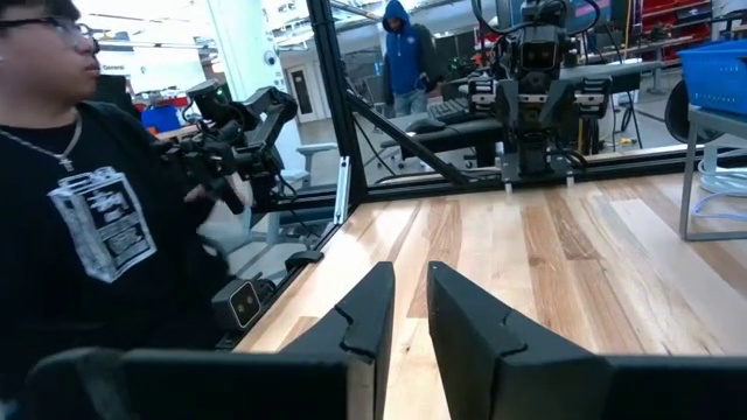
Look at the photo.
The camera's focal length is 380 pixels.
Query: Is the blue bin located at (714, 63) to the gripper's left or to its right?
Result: right
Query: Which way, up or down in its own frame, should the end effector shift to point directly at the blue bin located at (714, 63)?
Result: up
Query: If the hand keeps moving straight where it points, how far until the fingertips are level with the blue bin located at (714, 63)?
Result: 0.277 m
